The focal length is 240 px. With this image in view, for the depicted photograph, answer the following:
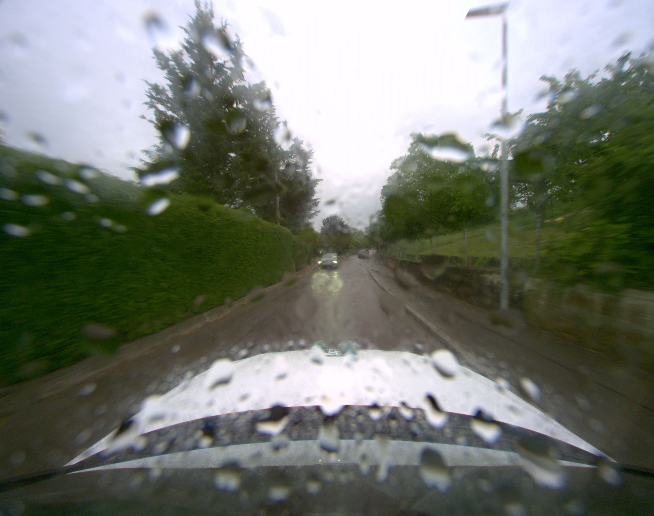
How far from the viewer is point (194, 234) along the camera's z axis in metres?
5.11

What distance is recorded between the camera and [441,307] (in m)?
6.34

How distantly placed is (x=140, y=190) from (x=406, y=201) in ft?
73.1

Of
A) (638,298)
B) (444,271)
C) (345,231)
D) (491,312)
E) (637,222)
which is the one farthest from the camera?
(345,231)

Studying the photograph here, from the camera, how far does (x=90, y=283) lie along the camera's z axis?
3153 mm

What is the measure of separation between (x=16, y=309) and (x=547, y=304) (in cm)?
718

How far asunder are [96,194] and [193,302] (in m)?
2.68

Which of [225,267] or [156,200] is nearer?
[156,200]

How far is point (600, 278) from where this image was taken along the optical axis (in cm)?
342

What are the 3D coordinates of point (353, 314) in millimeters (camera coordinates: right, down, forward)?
(551, 1481, 6289)

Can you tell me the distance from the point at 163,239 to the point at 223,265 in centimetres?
223

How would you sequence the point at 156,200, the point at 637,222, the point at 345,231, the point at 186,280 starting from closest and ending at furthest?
the point at 637,222 → the point at 156,200 → the point at 186,280 → the point at 345,231

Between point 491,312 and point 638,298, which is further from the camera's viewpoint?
point 491,312

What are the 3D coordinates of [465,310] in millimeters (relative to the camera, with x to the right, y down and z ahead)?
(3199, 1279, 5849)

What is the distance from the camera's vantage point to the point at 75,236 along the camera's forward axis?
2.98m

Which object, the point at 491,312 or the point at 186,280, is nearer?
the point at 186,280

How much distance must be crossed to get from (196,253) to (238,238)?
76.9 inches

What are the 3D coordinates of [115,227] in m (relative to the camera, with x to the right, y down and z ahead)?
(-3.02, -0.41, 3.42)

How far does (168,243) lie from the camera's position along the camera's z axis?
175 inches

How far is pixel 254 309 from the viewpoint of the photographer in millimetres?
7192

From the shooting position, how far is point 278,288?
10884 millimetres

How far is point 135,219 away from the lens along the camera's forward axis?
3.71 meters

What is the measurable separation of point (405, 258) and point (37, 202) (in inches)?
570
